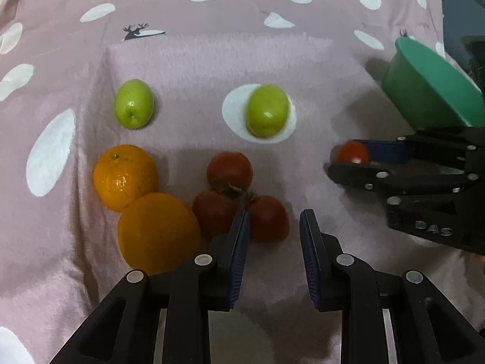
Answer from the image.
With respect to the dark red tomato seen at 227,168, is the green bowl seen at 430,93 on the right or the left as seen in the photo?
right
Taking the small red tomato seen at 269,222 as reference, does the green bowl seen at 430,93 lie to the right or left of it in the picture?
right
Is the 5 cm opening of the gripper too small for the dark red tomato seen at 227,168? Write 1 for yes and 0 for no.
0
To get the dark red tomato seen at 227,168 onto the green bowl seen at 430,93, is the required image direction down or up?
up
